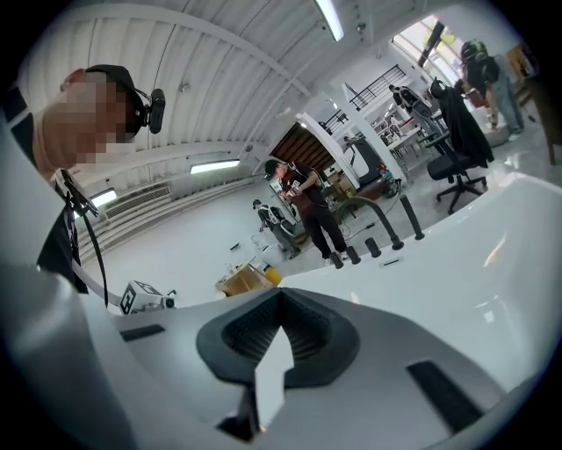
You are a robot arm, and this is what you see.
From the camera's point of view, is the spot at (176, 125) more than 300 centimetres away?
no
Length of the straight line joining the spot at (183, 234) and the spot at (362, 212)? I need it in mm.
Roughly 3839 millimetres.
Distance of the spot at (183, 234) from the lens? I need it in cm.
259.4 centimetres from the camera.
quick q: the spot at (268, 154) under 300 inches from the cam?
yes
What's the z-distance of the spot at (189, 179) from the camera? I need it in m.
Estimated at 2.461 metres.
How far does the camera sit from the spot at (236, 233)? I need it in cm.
343.1 centimetres.
